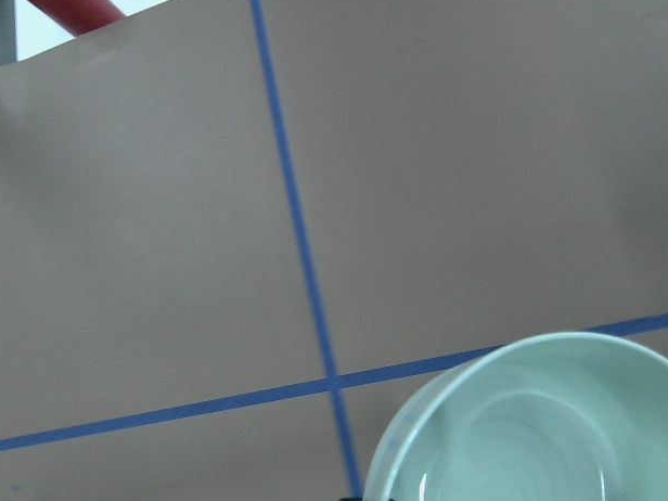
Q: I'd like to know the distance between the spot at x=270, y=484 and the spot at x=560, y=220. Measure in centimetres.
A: 29.0
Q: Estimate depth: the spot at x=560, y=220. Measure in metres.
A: 0.368
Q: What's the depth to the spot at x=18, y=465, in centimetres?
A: 42.6
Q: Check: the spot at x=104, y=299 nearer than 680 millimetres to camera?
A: Yes
